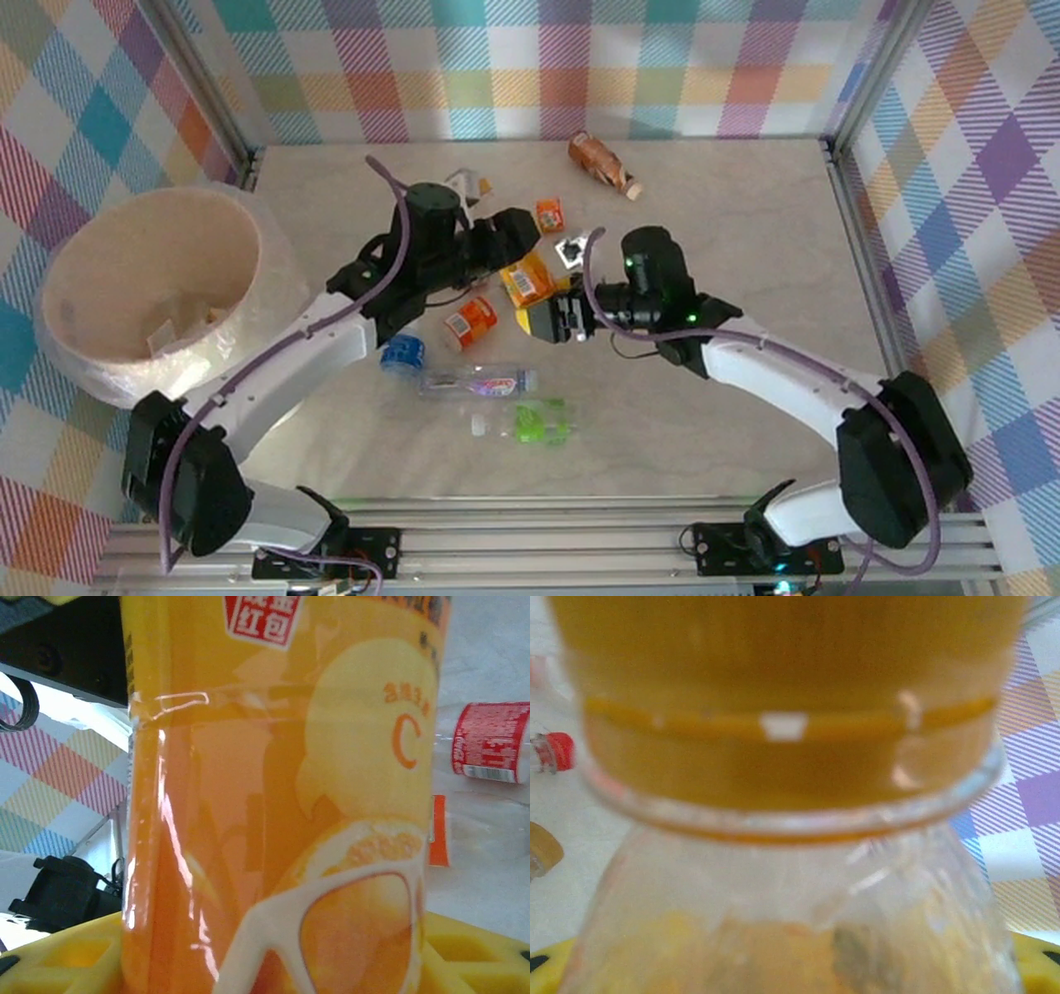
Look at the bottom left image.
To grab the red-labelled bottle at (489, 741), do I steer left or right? Right for the red-labelled bottle at (489, 741).
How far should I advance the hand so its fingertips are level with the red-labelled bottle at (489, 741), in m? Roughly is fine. Something like 0.17 metres.
